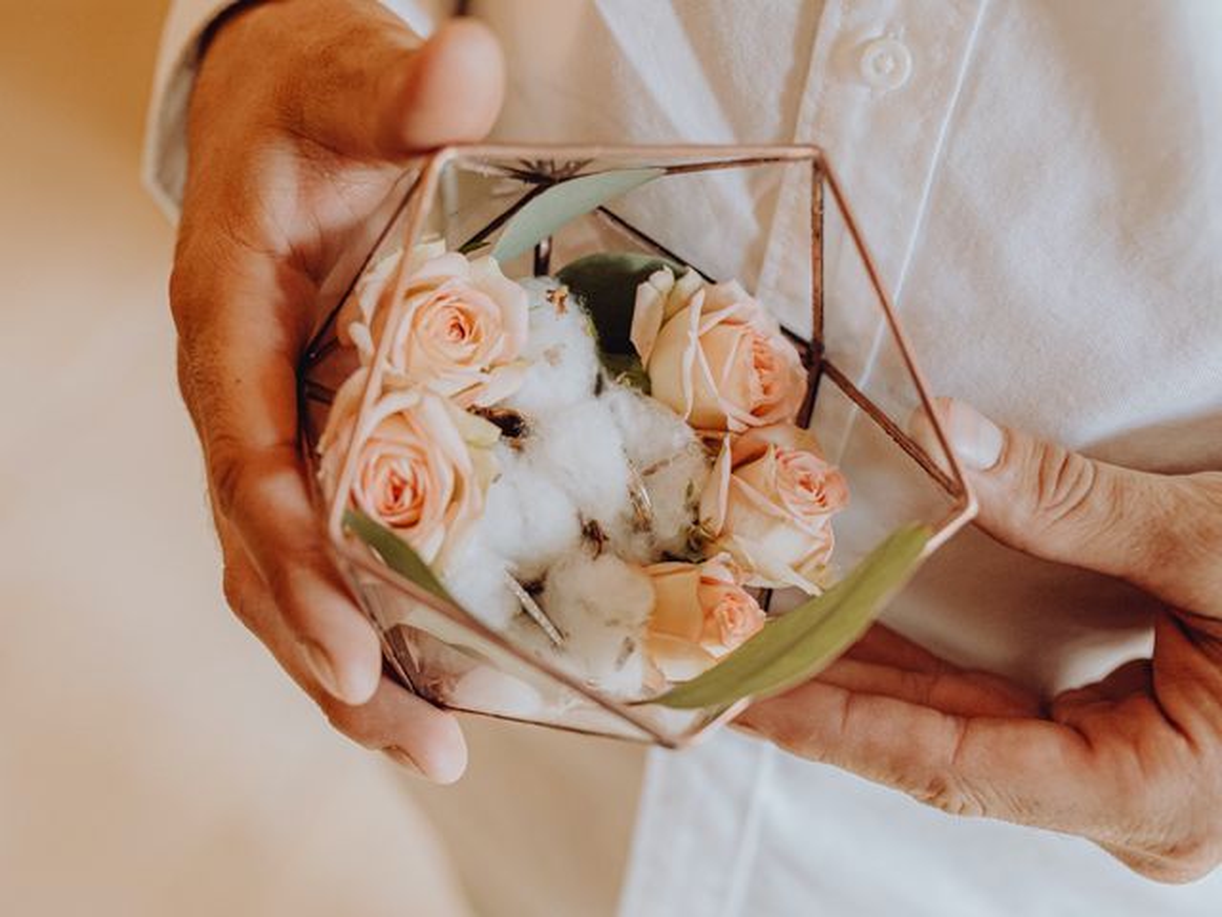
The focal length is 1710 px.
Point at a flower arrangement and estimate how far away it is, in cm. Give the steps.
Position in the image: (589, 476)
Edge pixels: (354, 293), (829, 660)
Apparent size = sqrt((829 - 354)^2 + (660 - 293)^2) = 600 px
True size ≈ 13.0 cm
Distance from the camera = focal length * true size / apparent size = 1710 * 13.0 / 600 = 37.0 cm
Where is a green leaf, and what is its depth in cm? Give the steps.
Position in the image: (808, 631)
Edge pixels: (663, 705), (932, 533)
Apparent size = sqrt((932 - 663)^2 + (705 - 533)^2) = 319 px
True size ≈ 6.3 cm
Distance from the camera = focal length * true size / apparent size = 1710 * 6.3 / 319 = 33.8 cm
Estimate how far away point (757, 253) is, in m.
0.500
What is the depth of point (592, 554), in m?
0.373
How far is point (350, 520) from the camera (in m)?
0.334
